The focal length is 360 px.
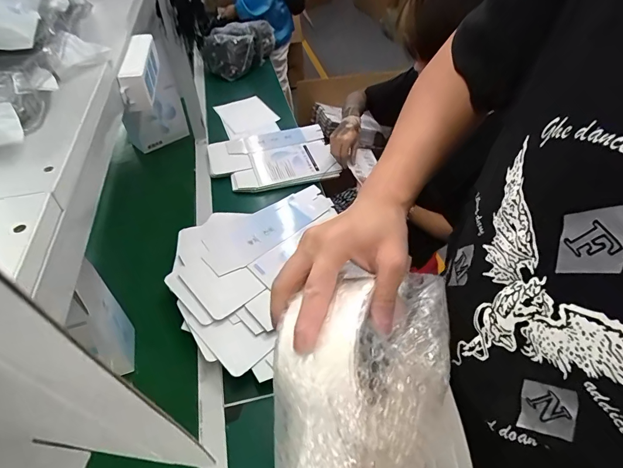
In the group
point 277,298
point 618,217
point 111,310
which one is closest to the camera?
point 618,217

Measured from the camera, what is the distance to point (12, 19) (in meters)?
0.333

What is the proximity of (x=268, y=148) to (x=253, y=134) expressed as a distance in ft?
0.360

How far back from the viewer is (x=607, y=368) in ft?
0.679

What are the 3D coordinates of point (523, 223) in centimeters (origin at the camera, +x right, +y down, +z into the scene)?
(14.5, -0.7, 25.0)

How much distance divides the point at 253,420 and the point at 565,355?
496 millimetres

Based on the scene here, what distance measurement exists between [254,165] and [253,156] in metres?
0.042

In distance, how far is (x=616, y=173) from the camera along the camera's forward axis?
0.189 m

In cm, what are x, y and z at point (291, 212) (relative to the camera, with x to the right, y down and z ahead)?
(-4.5, -5.0, 83.6)

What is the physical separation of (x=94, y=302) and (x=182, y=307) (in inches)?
6.59

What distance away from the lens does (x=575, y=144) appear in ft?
0.691

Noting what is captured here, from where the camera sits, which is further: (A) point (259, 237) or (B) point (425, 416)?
(A) point (259, 237)

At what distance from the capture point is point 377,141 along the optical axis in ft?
5.701

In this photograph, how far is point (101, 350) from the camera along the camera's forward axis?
57.5cm

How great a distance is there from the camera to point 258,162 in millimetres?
1049

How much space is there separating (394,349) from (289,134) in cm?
93.4

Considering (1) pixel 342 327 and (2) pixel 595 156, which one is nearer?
(2) pixel 595 156

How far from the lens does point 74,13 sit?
515 mm

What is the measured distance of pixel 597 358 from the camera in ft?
0.691

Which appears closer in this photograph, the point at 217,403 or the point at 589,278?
the point at 589,278

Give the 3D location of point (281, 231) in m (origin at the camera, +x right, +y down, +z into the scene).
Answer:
(-0.065, -0.004, 0.790)

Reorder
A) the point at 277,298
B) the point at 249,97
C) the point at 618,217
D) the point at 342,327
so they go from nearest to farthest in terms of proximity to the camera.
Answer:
the point at 618,217
the point at 342,327
the point at 277,298
the point at 249,97

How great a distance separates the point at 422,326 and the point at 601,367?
128 mm
